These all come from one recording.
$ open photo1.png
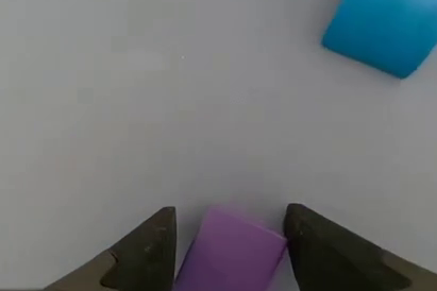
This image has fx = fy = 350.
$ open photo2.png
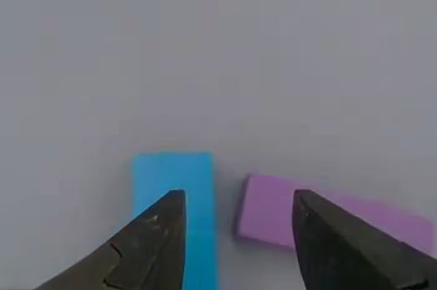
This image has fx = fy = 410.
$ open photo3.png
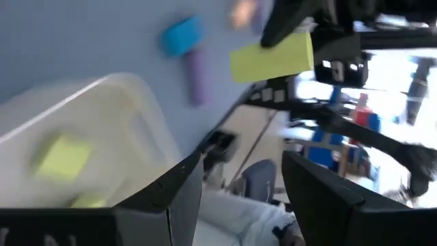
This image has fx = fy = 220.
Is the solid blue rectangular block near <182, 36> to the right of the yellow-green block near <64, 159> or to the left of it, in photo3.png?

right

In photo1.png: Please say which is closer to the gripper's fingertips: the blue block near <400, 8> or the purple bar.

the purple bar

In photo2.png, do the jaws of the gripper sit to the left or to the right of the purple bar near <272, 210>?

left

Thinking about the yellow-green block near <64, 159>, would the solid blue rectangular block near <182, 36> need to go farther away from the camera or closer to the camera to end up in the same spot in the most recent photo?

closer

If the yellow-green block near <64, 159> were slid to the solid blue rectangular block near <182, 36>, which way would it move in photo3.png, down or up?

up

